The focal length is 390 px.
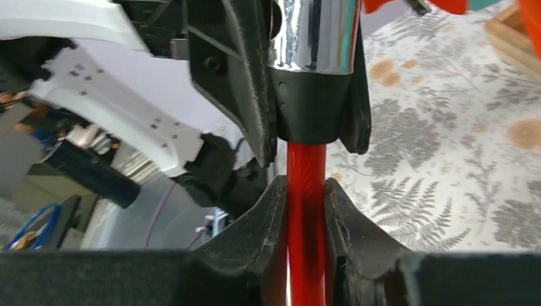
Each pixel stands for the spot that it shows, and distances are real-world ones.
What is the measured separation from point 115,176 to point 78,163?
85 mm

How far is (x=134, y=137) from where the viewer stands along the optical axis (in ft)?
1.629

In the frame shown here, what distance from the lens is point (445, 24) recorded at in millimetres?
584

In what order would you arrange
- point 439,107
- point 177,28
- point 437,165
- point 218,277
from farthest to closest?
point 439,107 > point 437,165 > point 177,28 > point 218,277

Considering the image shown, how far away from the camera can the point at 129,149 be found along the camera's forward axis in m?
1.180

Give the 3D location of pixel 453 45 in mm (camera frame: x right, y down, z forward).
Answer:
(273, -160, 543)

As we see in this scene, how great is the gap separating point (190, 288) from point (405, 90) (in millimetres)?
567

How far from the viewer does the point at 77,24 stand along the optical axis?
0.325m

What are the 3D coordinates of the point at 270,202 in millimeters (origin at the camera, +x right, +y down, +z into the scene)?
(0, 14, 113)

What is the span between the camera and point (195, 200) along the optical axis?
57.6 centimetres

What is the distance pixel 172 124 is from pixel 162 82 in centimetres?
34.2

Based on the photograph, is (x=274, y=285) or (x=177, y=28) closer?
(x=274, y=285)

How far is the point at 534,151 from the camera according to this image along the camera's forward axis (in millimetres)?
374

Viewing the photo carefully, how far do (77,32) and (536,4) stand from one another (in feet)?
1.227

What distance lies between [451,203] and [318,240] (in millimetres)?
333

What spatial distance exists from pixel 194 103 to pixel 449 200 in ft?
1.999

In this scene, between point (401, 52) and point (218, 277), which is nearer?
point (218, 277)

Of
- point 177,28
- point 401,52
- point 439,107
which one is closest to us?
point 177,28

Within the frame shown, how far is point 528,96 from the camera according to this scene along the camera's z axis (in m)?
0.414

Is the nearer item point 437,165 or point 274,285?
point 274,285

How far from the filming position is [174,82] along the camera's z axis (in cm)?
83.0

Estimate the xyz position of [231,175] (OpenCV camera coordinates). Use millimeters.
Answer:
(-56, 32, 579)

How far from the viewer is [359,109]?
0.386 feet
